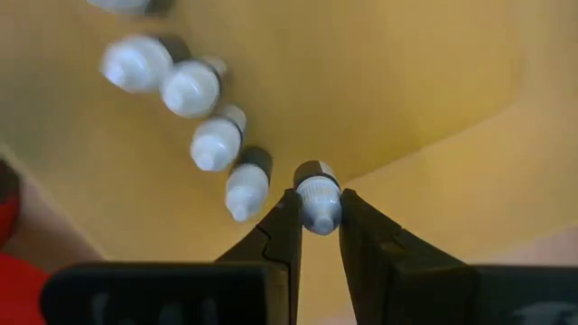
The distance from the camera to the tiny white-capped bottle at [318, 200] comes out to 3.8 in.
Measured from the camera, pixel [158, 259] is 7.0 in away.
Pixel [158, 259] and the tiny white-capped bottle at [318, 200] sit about 5.1 in from each other.
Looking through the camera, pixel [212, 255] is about 7.0 in away.
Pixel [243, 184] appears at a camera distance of 4.7 in.
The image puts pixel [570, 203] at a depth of 6.7 in.
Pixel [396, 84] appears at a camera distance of 5.5 in.
